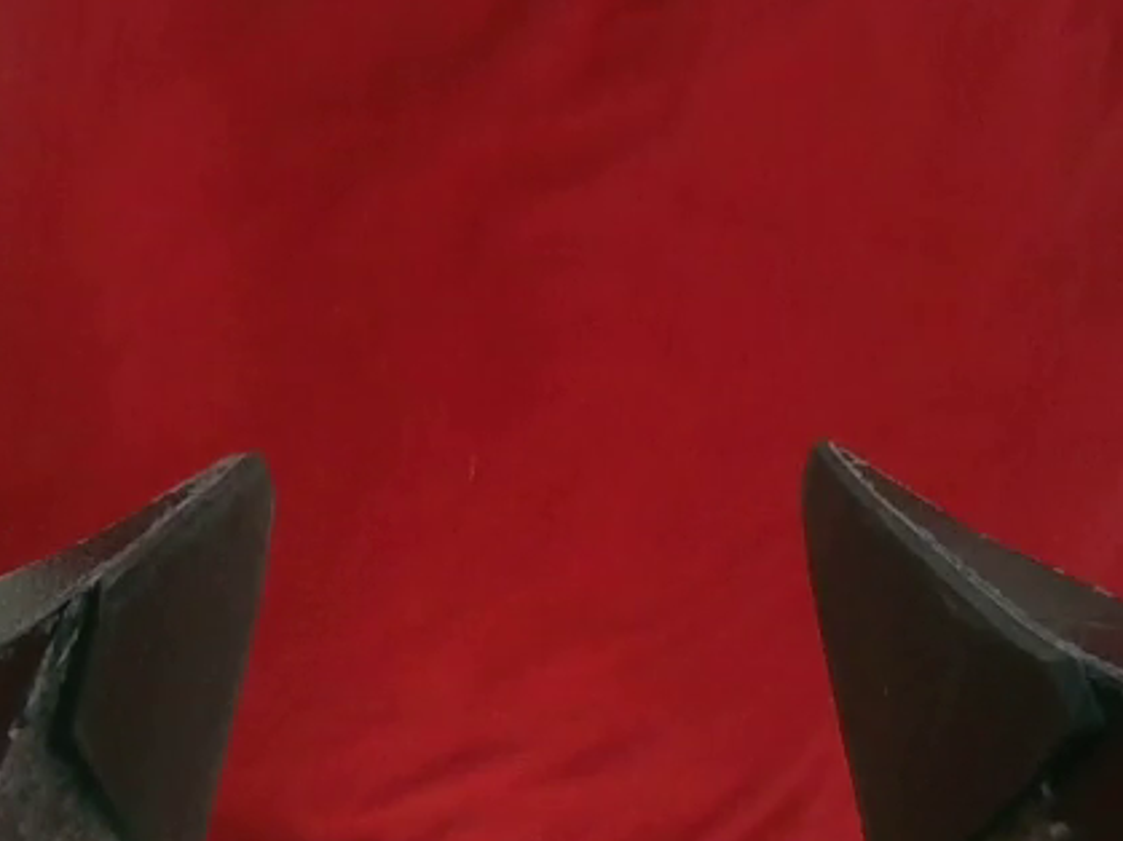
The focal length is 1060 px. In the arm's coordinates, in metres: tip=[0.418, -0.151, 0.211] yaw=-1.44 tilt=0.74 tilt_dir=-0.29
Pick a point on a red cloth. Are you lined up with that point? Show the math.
Red cloth: pixel (483, 151)
Spot straight below the gripper: (323, 278)
Gap right in the image ≈ 0.052 m
Gap up in the image ≈ 0.038 m
Image right, in the arm's axes = (cos(yaw), sin(yaw)) = (cos(-1.44), sin(-1.44)) = (0.130, -0.991)
Image up, in the arm's axes = (-sin(yaw), cos(yaw)) = (0.991, 0.130)
Move = gap right × image right + gap up × image up = 0.052 × (0.130, -0.991) + 0.038 × (0.991, 0.130) = (0.044, -0.047) m
Goal = tip + move = (0.418, -0.151) + (0.044, -0.047) = (0.462, -0.198) m
Length of the move = √(0.044² + (-0.047)²) = 0.064 m
Lined up (within 0.02 m)? 0.064 ≥ 0.02, so no
